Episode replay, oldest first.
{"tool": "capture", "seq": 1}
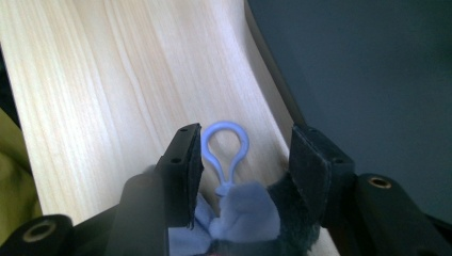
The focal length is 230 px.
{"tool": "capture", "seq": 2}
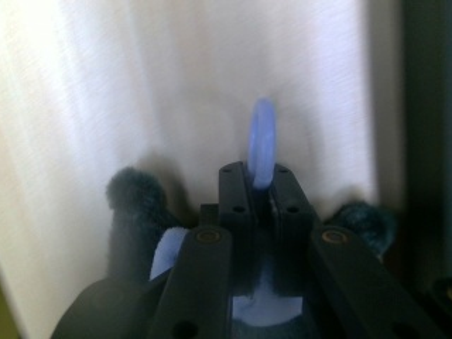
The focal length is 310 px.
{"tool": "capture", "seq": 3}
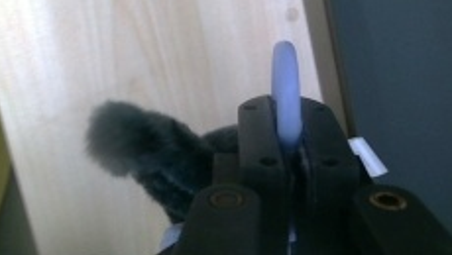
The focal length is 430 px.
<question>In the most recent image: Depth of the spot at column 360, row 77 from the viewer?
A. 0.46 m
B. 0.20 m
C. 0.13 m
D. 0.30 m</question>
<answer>B. 0.20 m</answer>
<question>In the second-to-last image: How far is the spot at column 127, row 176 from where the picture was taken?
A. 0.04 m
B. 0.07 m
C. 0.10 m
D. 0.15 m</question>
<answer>C. 0.10 m</answer>
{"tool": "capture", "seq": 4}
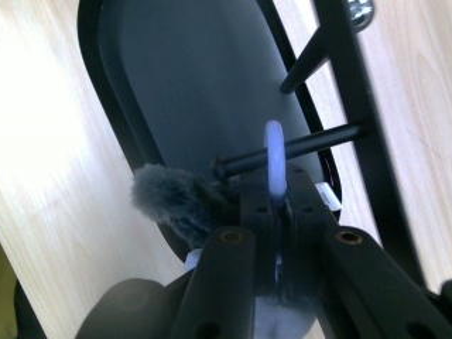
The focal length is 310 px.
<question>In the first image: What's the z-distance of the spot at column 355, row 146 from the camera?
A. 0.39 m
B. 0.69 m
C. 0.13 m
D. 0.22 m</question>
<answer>C. 0.13 m</answer>
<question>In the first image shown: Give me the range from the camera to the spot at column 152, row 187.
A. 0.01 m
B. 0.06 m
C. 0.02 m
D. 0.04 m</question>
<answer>B. 0.06 m</answer>
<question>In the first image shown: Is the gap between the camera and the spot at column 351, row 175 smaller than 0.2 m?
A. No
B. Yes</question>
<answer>B. Yes</answer>
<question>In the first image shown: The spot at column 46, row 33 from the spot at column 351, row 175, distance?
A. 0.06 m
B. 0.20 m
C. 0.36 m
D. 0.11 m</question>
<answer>B. 0.20 m</answer>
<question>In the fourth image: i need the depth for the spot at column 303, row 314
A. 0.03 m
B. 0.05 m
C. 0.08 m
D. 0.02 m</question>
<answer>C. 0.08 m</answer>
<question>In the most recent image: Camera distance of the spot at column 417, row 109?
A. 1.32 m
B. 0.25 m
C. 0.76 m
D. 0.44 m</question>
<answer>B. 0.25 m</answer>
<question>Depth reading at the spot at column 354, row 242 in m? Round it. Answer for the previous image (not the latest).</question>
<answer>0.07 m</answer>
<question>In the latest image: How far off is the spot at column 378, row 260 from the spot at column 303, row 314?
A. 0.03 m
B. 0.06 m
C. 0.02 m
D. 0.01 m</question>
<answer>A. 0.03 m</answer>
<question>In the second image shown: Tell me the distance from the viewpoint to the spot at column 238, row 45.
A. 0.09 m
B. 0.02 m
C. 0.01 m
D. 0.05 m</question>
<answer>A. 0.09 m</answer>
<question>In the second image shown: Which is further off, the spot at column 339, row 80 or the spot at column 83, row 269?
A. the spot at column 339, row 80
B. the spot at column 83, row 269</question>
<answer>B. the spot at column 83, row 269</answer>
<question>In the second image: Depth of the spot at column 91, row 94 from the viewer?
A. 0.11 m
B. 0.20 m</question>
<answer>A. 0.11 m</answer>
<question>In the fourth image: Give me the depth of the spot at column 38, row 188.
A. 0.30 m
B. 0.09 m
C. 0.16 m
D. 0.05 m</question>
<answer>A. 0.30 m</answer>
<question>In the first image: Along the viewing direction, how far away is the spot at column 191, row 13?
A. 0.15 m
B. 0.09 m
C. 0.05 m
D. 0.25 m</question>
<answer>A. 0.15 m</answer>
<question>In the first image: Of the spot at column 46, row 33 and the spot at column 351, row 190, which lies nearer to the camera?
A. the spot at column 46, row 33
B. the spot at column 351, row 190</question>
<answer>B. the spot at column 351, row 190</answer>
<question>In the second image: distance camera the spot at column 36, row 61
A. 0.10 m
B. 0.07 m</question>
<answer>A. 0.10 m</answer>
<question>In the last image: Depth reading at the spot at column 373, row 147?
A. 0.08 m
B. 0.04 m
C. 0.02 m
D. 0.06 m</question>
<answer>A. 0.08 m</answer>
